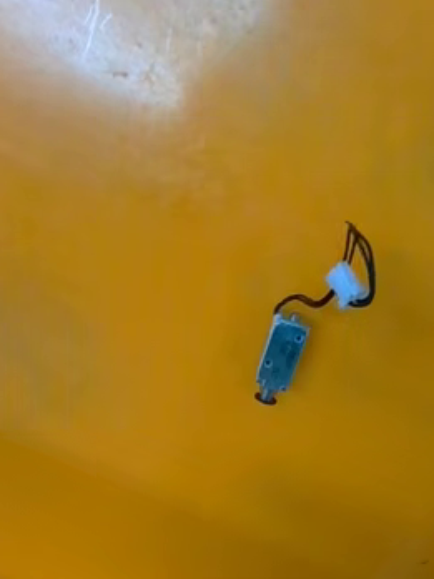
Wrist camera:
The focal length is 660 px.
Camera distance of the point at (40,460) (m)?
0.213 metres

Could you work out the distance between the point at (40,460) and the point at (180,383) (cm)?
5.4 centimetres

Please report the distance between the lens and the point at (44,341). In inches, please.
8.1 inches

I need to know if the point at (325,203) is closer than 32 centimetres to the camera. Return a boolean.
true

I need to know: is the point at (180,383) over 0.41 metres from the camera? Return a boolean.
false

